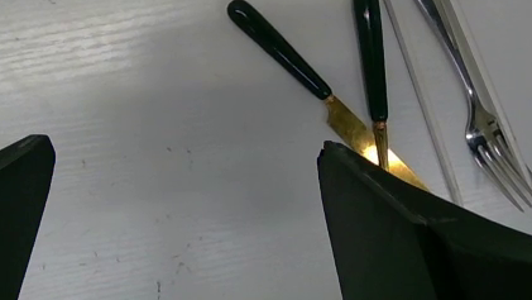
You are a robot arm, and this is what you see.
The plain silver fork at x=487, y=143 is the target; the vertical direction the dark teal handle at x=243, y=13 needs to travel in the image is down.
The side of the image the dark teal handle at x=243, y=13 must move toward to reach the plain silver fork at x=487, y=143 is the right.
